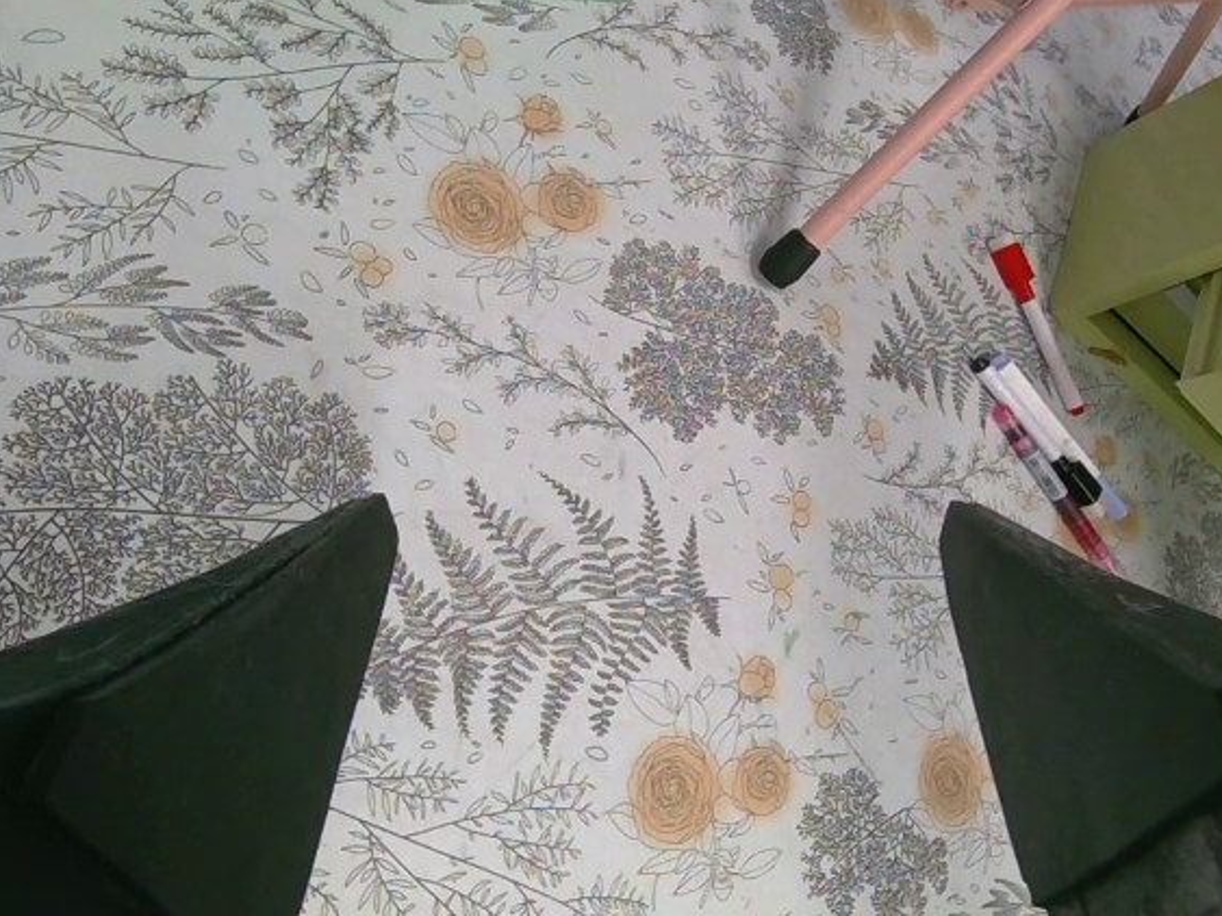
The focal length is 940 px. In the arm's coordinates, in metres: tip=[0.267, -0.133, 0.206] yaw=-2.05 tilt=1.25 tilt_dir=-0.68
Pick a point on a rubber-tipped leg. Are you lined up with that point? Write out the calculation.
Rubber-tipped leg: pixel (784, 263)
Spot straight below the gripper: (359, 620)
Gap right in the image ≈ 0.166 m
Gap up in the image ≈ 0.165 m
Image right, in the arm's axes = (cos(yaw), sin(yaw)) = (cos(-2.05), sin(-2.05)) = (-0.461, -0.887)
Image up, in the arm's axes = (-sin(yaw), cos(yaw)) = (0.887, -0.461)
Move = gap right × image right + gap up × image up = 0.166 × (-0.461, -0.887) + 0.165 × (0.887, -0.461) = (0.070, -0.223) m
New position = tip + move = (0.267, -0.133) + (0.070, -0.223) = (0.337, -0.356) m
Distance to move = √(0.070² + (-0.223)²) = 0.234 m
Lined up (within 0.02 m)? 0.234 ≥ 0.02, so no
